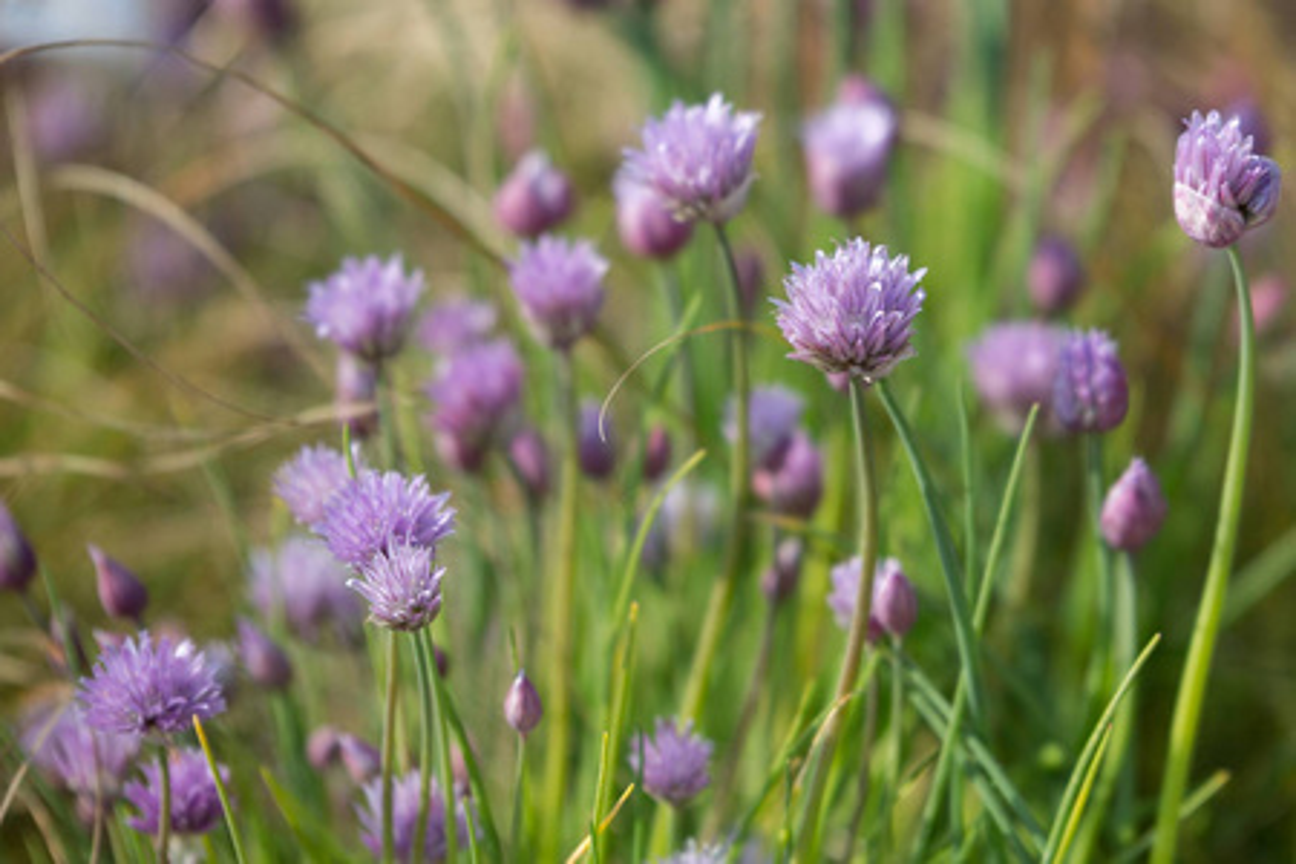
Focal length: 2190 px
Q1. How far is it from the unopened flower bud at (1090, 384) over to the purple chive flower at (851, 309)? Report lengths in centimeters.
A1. I'd say 10.1 centimeters.

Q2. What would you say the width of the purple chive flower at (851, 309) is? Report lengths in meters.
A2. My estimate is 0.029 meters.

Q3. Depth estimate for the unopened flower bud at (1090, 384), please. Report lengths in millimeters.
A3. Maybe 504 millimeters.

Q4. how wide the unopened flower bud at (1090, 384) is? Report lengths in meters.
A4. 0.017 meters, roughly.

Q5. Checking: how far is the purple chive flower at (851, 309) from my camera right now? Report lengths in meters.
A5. Approximately 0.425 meters.

